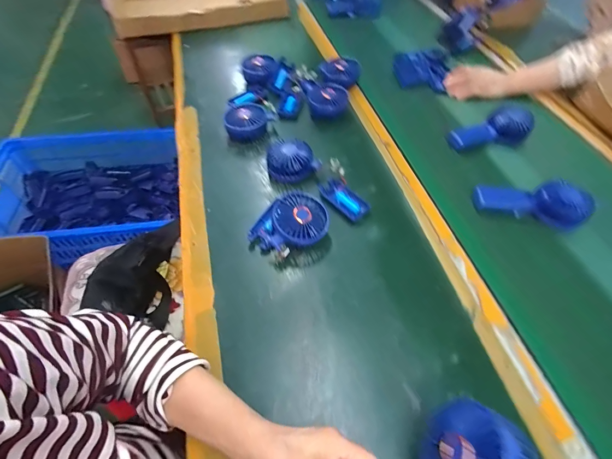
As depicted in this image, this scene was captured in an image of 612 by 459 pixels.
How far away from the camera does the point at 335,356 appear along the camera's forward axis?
1.392 ft

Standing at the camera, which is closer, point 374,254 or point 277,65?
point 374,254

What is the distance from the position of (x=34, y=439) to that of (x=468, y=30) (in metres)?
1.20

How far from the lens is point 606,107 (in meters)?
0.73

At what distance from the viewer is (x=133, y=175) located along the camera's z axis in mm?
1314

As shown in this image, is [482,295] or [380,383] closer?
[380,383]

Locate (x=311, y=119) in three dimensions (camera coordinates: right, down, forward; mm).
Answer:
(12, -256, 744)

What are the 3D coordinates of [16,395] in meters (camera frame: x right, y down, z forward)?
(-0.176, 0.101, 0.194)

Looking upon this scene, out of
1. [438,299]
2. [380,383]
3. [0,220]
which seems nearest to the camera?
[380,383]

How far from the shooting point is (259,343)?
0.44 meters

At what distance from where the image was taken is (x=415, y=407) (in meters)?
0.38

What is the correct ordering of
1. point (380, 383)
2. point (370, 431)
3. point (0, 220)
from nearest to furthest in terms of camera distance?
point (370, 431) → point (380, 383) → point (0, 220)

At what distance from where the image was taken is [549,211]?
55.2 centimetres

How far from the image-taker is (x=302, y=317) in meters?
0.46

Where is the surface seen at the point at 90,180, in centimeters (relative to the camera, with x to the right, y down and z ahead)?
(-85.7, -19.4, 127.0)

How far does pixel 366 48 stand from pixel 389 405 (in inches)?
44.94

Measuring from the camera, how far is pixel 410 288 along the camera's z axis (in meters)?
0.48

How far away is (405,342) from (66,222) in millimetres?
1226

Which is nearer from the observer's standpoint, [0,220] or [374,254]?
[374,254]

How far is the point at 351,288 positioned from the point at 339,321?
0.178 feet

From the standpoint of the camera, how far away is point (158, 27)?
984mm

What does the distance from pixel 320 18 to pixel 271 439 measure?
1242 millimetres

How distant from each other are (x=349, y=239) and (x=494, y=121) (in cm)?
43.4
